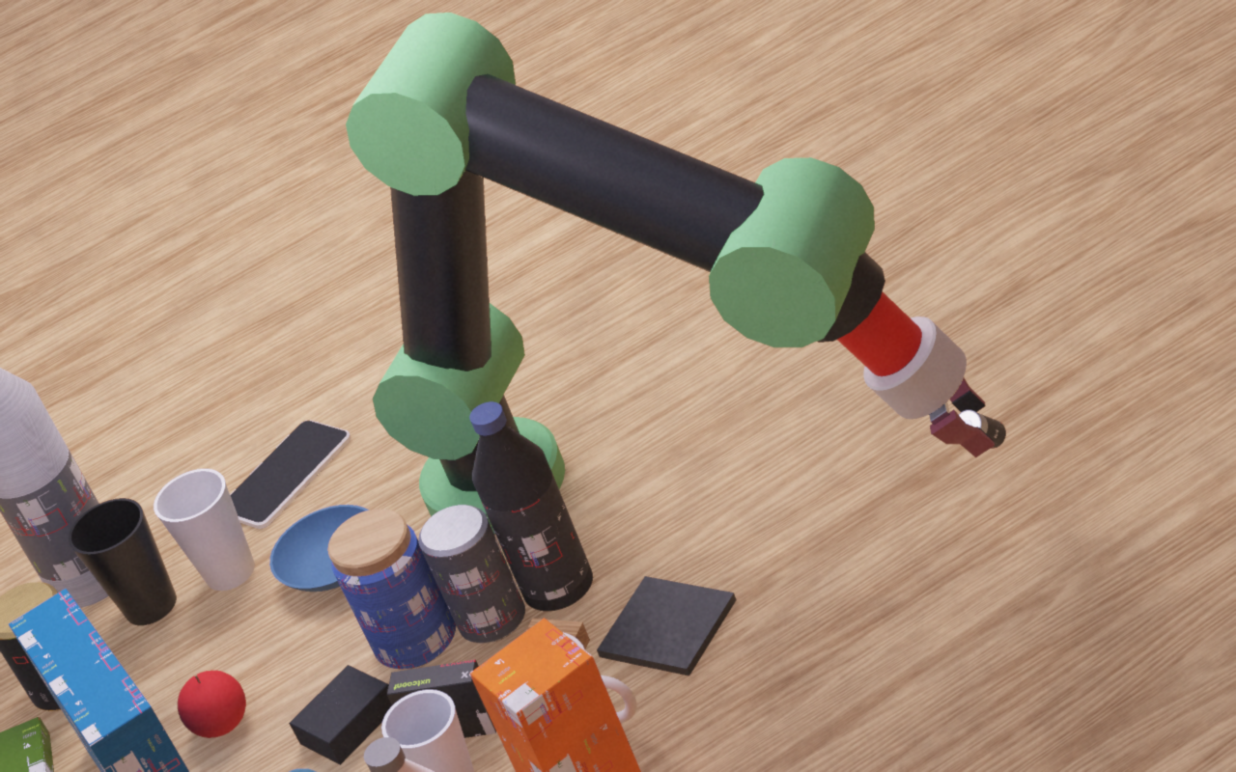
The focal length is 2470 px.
Input: How far away does point [467, 156] sit from the point where this was shot?
Output: Depth: 208 cm.
Input: What's the depth to the box at [342, 714]?
Output: The camera is 222 cm from the box at [342, 714].
Input: What distance is the cup at [125, 559] from the camera at?
Output: Around 238 cm.
Input: Point [732, 167]: more than 420 cm from the lens or not?
Output: No
